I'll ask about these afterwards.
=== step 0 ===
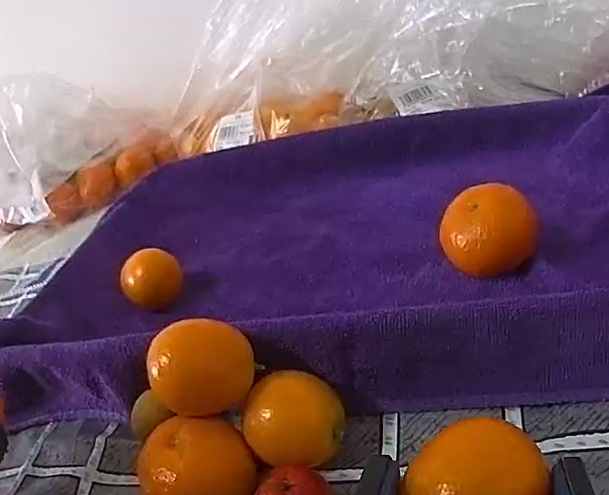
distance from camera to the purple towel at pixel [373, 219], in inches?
12.0 in

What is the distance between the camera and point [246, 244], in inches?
12.8 in

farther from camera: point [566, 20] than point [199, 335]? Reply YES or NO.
YES

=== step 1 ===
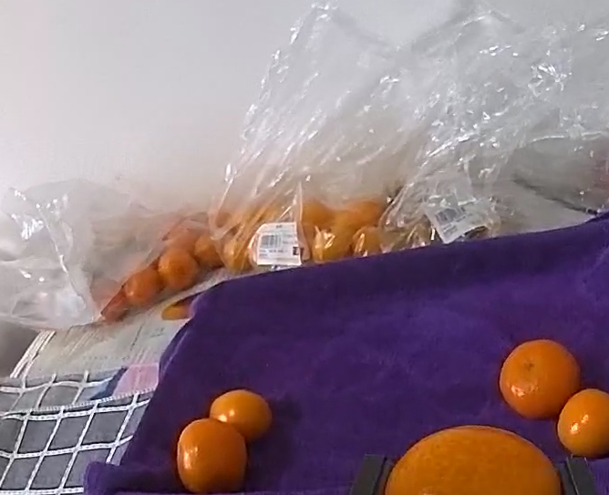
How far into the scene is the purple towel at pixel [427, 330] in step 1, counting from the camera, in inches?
14.2 in

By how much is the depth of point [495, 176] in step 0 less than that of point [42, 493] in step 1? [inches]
1.9 in

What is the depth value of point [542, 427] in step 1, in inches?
10.1 in

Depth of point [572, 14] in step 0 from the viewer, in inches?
12.1 in

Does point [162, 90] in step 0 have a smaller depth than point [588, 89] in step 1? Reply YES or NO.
NO

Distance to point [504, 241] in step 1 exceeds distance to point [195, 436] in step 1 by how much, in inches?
3.2 in

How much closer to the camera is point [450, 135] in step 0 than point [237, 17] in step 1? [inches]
7.3 in

